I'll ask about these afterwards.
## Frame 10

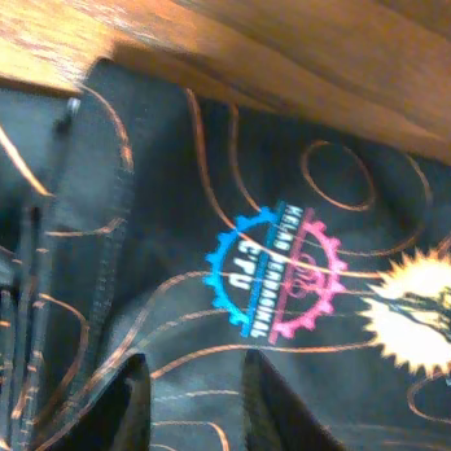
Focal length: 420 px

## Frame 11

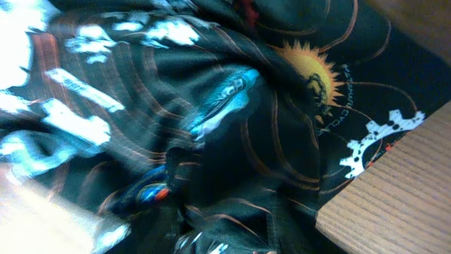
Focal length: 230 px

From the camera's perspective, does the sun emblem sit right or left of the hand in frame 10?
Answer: right
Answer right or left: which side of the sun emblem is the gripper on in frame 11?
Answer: left
